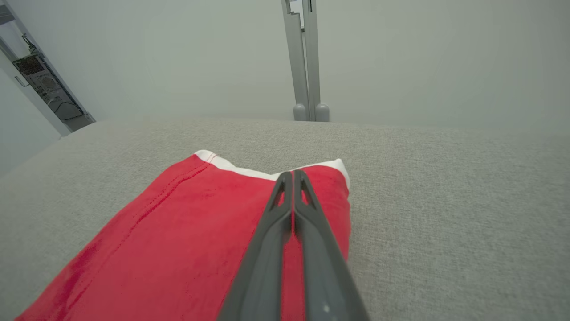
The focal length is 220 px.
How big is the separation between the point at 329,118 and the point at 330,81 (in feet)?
0.36

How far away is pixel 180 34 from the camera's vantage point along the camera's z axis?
608 millimetres

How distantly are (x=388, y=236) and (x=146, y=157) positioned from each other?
1.028 feet

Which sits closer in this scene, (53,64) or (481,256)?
(481,256)

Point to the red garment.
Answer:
(177, 231)

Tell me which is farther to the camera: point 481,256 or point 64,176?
point 64,176

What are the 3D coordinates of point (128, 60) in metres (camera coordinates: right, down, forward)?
(-0.513, -0.326, 0.715)

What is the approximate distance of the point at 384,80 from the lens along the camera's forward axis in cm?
53.2

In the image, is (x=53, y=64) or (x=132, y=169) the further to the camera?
(x=53, y=64)

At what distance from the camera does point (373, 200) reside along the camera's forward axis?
19.6 centimetres

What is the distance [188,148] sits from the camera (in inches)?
12.09

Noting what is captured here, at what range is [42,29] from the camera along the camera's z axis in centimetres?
71.9

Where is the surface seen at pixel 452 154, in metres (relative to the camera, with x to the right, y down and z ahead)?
(0.179, -0.006, 0.232)

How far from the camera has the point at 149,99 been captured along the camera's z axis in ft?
2.63

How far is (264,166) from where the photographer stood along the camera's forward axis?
251 mm

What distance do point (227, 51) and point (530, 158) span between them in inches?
25.09

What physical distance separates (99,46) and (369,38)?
84.1cm

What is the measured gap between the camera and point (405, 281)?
143mm
